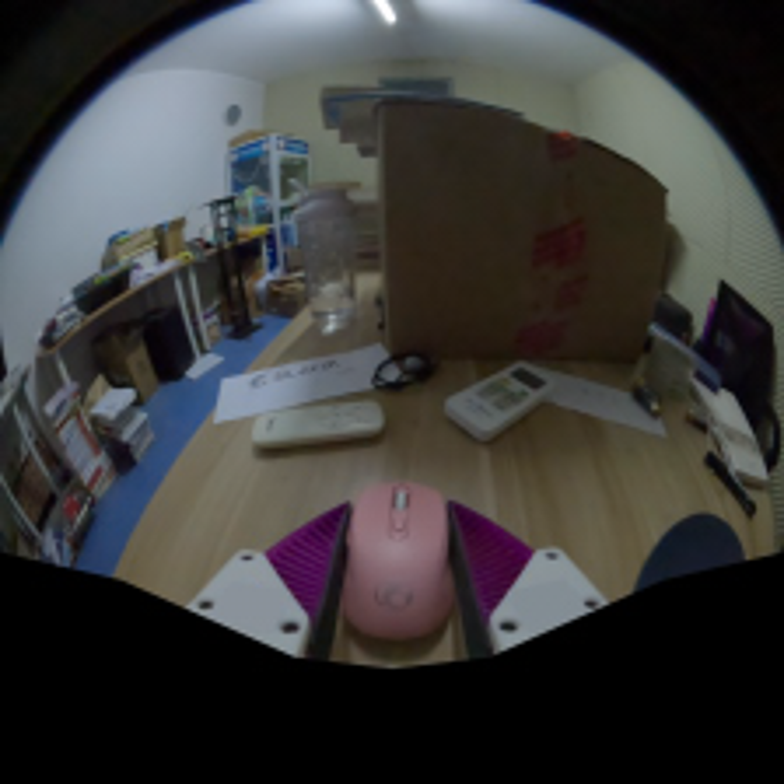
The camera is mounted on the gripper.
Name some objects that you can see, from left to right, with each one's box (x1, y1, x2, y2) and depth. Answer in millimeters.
1. white paper sheet: [214, 343, 388, 424], 339 mm
2. white remote control: [252, 402, 385, 448], 268 mm
3. clear plastic bottle: [294, 186, 357, 332], 363 mm
4. large cardboard box: [374, 102, 665, 360], 284 mm
5. white air conditioner remote: [444, 364, 553, 441], 273 mm
6. white paper sheet: [539, 368, 665, 438], 291 mm

